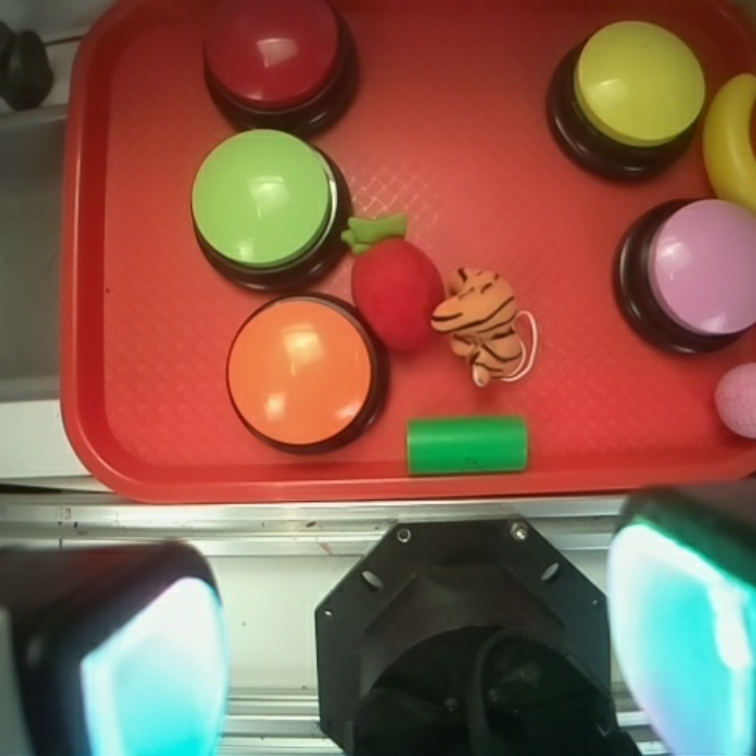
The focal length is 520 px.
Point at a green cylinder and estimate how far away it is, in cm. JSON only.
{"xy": [468, 446], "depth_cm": 27.8}
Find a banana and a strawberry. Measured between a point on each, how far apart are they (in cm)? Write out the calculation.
Banana: at (742, 145), depth ~ 28.0 cm
Strawberry: at (394, 287), depth ~ 26.4 cm
Offset in the image plane ~ 21.4 cm
Depth offset = 28.0 - 26.4 = 1.6 cm
Total distance = sqrt(offset in the image plane**2 + depth offset**2) = sqrt(21.4**2 + 1.6**2) = 21.5 cm
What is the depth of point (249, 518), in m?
0.296
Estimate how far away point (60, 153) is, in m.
0.314
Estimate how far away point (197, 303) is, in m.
0.304
